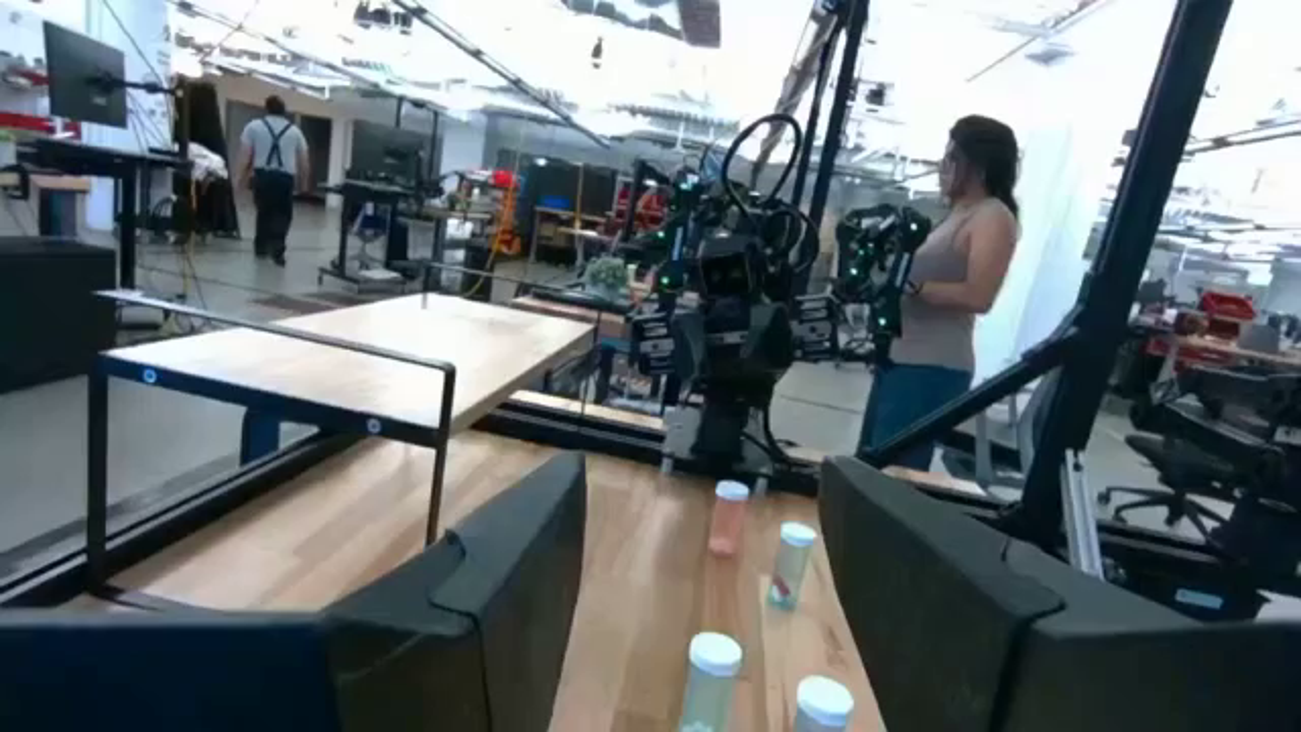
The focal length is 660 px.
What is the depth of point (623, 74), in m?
4.11
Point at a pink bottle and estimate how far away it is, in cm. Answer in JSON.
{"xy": [728, 495], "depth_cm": 55.2}
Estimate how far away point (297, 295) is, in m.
3.98
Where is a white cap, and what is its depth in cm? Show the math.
Location: (716, 651)
Edge pixels: (690, 654), (740, 654)
Span in pixels = 740 - 690 = 50 px
Actual span: about 2.6 cm
Depth = focal length * actual span / span in pixels = 660 * 2.6 / 50 = 34.3 cm
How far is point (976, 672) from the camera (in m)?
0.07
